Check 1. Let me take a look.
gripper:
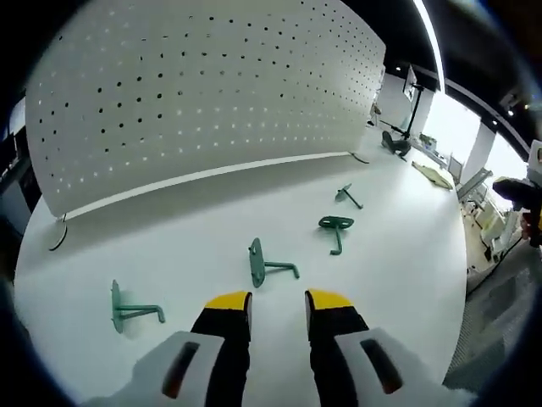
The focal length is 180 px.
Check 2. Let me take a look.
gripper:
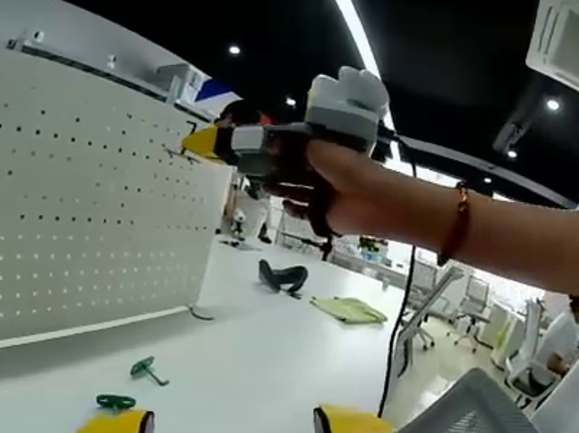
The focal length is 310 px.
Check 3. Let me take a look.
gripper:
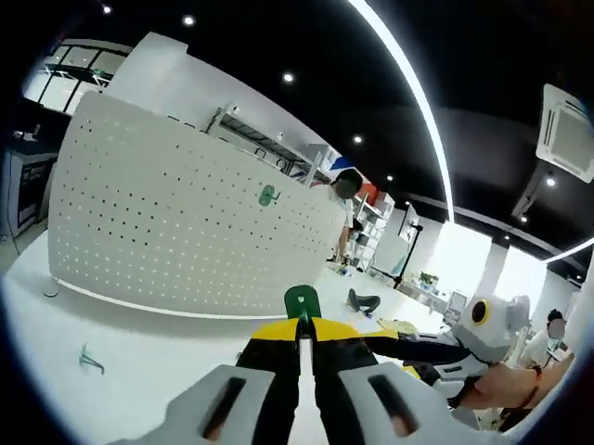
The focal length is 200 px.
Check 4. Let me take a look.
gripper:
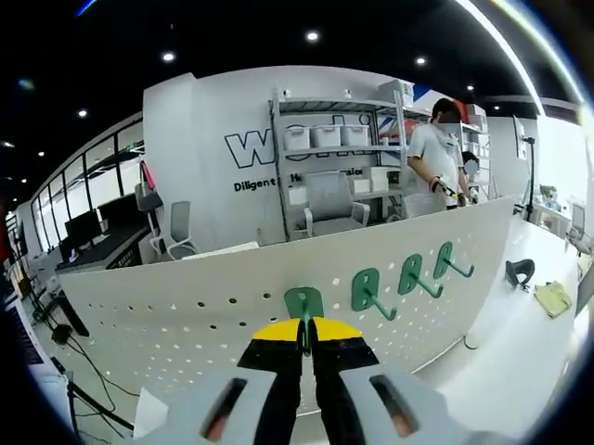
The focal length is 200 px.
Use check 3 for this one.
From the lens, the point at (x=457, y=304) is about 247.1 centimetres away.
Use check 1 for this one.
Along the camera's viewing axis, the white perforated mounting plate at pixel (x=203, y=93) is 17.6 centimetres out.
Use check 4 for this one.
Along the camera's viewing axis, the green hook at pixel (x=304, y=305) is 12.7 centimetres out.
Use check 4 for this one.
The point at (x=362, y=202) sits 263.8 centimetres from the camera.
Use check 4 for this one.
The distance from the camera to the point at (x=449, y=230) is 15.7 centimetres.
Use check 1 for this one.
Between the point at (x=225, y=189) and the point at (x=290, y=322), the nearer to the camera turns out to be the point at (x=290, y=322).
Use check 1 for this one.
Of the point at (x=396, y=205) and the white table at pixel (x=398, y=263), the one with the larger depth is the point at (x=396, y=205).
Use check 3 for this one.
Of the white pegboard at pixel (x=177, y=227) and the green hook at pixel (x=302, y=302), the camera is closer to the green hook.
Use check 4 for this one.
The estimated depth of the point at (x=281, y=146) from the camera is 177.9 centimetres.
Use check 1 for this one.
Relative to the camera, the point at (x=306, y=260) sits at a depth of 17.1 centimetres.
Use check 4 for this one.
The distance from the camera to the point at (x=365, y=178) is 229.8 centimetres.
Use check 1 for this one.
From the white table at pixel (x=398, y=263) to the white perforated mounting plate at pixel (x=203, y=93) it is 32.5 centimetres.
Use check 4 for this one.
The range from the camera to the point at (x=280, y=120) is 168.4 centimetres.
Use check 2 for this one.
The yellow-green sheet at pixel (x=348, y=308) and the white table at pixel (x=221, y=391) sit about 68.0 centimetres from each other.
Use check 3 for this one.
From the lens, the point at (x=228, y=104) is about 174.5 centimetres away.
